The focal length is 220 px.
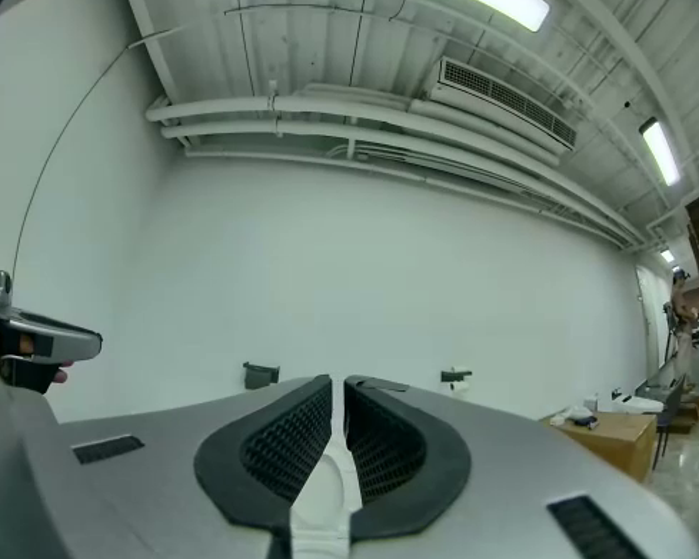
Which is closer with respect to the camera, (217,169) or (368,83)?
(368,83)

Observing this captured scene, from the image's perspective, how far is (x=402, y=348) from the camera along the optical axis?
122.4 cm

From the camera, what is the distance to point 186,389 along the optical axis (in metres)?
0.961

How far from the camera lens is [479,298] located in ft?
4.584

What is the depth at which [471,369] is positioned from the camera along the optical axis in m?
1.182

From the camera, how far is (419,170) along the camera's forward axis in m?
1.562

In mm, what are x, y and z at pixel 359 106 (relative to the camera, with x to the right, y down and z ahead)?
(67, -1016, 1050)

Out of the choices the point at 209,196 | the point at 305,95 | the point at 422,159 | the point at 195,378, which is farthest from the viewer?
the point at 422,159

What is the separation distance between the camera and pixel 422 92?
3.799 ft

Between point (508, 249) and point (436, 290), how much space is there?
85.7cm

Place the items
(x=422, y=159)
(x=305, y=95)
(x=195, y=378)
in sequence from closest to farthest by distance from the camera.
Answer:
(x=195, y=378), (x=305, y=95), (x=422, y=159)

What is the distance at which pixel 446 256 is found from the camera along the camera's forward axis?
57.13 inches

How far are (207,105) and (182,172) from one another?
0.685 meters

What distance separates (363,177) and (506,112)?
3.713ft

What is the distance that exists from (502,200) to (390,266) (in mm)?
1290

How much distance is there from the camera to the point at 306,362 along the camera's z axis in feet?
3.688

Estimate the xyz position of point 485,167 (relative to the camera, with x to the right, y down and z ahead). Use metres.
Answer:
(1.048, -0.842, 1.379)

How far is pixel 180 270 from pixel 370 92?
174.6cm

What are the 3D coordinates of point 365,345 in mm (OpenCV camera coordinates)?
(90, 375, 1197)

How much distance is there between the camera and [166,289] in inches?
43.40

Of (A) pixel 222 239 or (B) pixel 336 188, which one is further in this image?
(B) pixel 336 188

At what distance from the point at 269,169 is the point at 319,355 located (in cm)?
137.4

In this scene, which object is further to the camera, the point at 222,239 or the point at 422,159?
the point at 422,159
